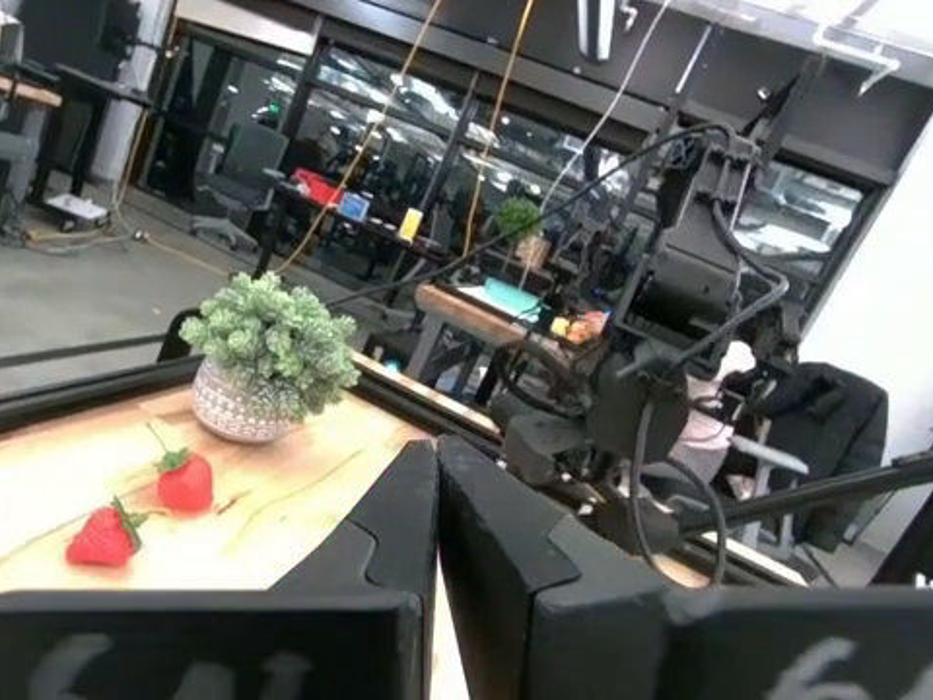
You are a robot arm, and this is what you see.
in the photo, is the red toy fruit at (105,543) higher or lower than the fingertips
Lower.
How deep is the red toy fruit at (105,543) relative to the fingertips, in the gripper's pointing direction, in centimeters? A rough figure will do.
19 cm.
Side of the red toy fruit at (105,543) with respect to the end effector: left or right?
Left.
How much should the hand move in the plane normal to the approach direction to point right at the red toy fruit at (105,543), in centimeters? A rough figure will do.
Left 16 cm and down 16 cm.
